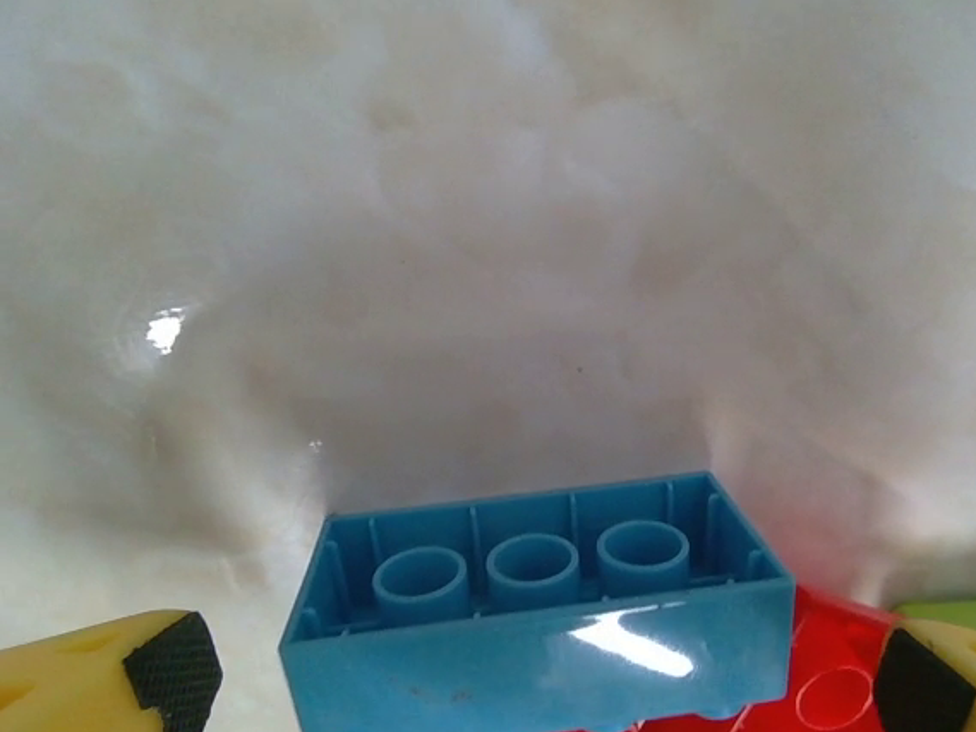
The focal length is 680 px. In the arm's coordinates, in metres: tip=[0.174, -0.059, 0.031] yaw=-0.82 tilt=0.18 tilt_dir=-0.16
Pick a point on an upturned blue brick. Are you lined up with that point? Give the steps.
Upturned blue brick: at (541, 630)
Spot straight below the gripper: (543, 649)
Gap right in the picture ≈ -0.002 m
Gap up in the picture ≈ 0.010 m
Picture right, in the arm's axes = (cos(yaw), sin(yaw)) = (cos(-0.82), sin(-0.82)) = (0.682, -0.731)
Picture up, in the arm's axes = (-sin(yaw), cos(yaw)) = (0.731, 0.682)
Move = gap right × picture right + gap up × picture up = -0.002 × (0.682, -0.731) + 0.010 × (0.731, 0.682) = (0.006, 0.008) m
Goal = tip + move = (0.174, -0.059) + (0.006, 0.008) = (0.180, -0.051) m
Length of the move = √(0.006² + 0.008²) = 0.010 m
Lined up (within 0.02 m)? 0.010 < 0.02, so yes
